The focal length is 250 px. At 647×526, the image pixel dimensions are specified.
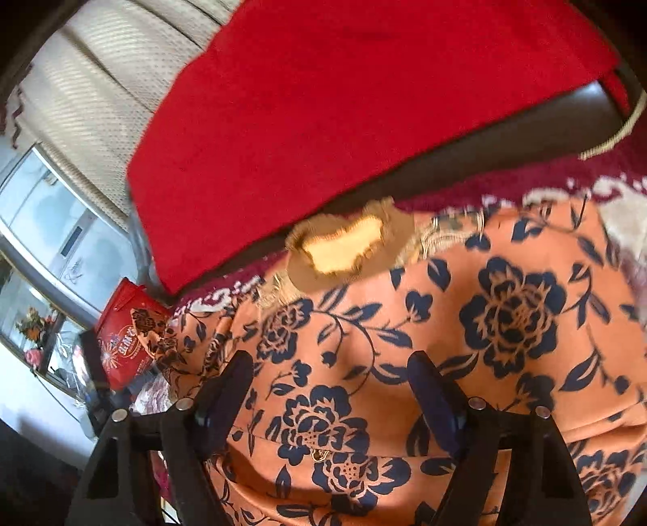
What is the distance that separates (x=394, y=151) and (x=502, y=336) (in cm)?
29.6

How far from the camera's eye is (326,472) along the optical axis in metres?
0.135

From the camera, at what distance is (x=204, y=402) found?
74 mm

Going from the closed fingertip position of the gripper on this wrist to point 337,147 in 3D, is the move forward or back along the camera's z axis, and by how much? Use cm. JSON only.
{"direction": "forward", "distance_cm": 22.3}

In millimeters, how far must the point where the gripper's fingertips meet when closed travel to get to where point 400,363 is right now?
58

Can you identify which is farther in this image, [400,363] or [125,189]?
[125,189]

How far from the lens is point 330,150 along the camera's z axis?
35.9cm

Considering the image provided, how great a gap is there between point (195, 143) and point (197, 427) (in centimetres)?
63.4

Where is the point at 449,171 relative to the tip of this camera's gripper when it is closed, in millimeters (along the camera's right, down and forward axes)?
(149, -175, 129)

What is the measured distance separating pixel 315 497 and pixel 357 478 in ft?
0.127

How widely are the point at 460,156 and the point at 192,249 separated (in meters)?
0.639

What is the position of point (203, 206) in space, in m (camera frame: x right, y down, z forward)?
(-0.301, -0.188, 0.529)

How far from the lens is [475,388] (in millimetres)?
115

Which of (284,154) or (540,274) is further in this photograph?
(284,154)

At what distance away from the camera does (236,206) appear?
48.6cm

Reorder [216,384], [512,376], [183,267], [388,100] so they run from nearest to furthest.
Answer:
1. [216,384]
2. [512,376]
3. [388,100]
4. [183,267]

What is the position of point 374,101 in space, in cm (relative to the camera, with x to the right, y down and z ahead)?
(7.1, -27.3, 29.6)

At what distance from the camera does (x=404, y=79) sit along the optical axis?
25.9 cm

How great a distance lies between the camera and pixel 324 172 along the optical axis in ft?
1.243

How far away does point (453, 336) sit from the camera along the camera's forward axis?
14.3 centimetres

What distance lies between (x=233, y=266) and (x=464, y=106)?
509 mm

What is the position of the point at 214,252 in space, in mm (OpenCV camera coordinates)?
(-276, -76, 560)

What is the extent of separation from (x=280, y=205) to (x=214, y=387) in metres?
0.404

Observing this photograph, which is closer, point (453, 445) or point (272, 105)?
point (453, 445)

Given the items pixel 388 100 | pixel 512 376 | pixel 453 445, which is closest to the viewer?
pixel 453 445

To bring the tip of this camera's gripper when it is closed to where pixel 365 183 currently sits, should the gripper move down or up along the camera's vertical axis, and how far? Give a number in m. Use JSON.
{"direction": "up", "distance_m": 0.188}

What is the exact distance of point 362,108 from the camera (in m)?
0.309
